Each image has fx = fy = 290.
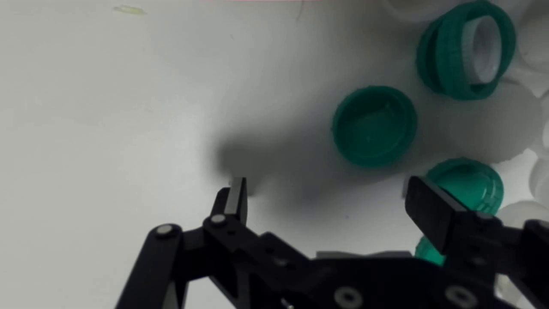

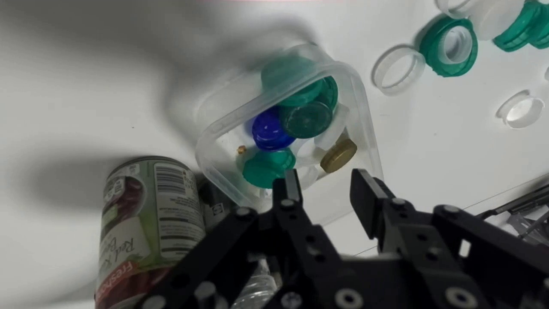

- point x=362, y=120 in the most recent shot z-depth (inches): 10.6
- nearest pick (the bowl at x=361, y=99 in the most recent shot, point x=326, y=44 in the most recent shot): point x=326, y=44 in the most recent shot
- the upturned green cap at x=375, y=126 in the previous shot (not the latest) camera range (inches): 6.0
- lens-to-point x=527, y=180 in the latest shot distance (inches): 22.1
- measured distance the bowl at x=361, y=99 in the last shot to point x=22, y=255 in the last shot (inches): 13.0
